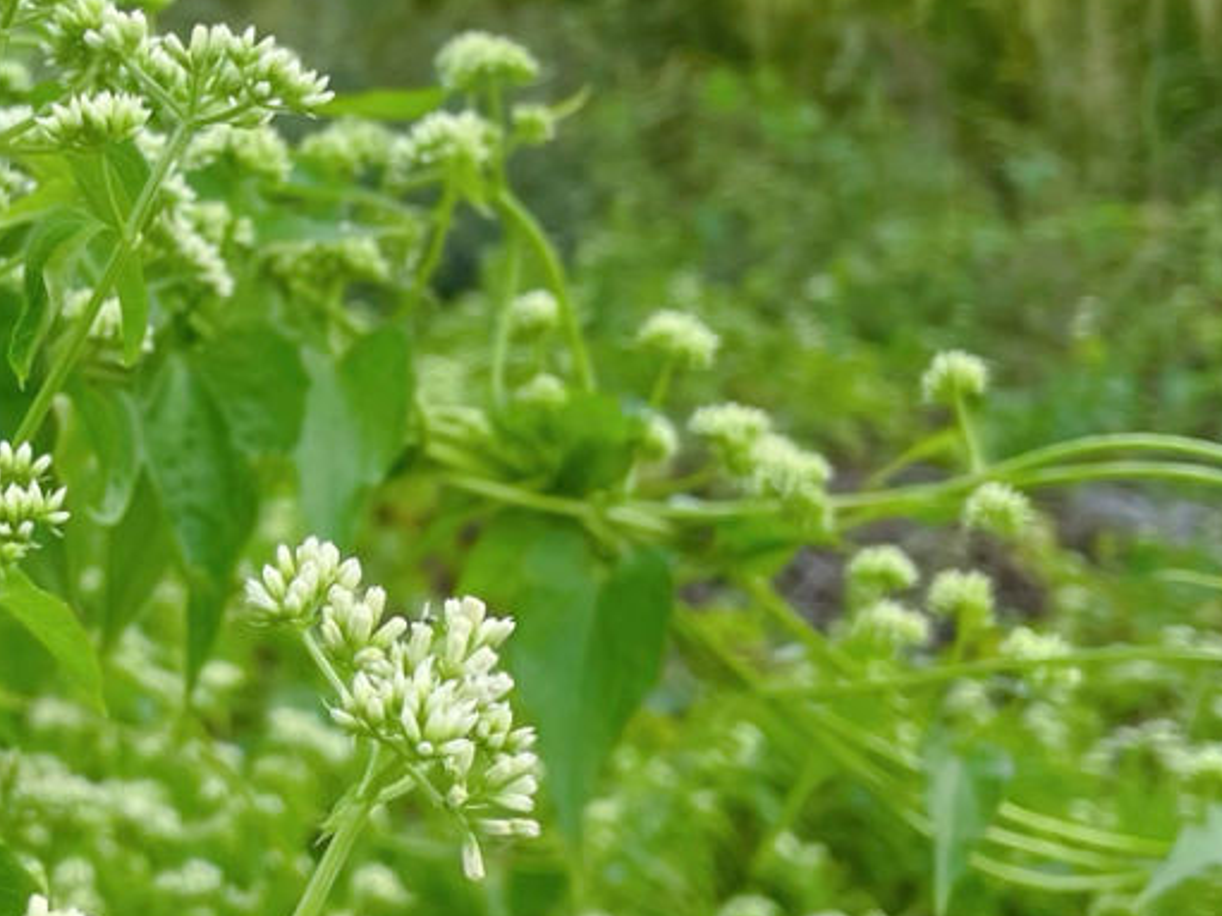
camera depth of the white flower cluster @ (410, 689): 39.6 centimetres
